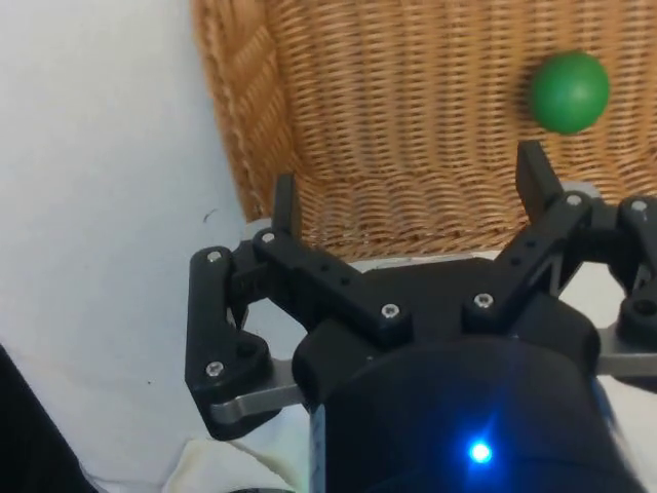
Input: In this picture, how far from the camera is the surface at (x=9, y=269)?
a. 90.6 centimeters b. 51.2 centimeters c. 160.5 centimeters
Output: b
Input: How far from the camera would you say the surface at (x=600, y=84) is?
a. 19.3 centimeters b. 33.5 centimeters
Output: b
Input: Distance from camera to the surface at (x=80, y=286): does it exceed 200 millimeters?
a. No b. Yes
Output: b
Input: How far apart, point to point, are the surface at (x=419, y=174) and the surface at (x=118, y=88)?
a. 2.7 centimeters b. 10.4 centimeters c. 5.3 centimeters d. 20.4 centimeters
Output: d
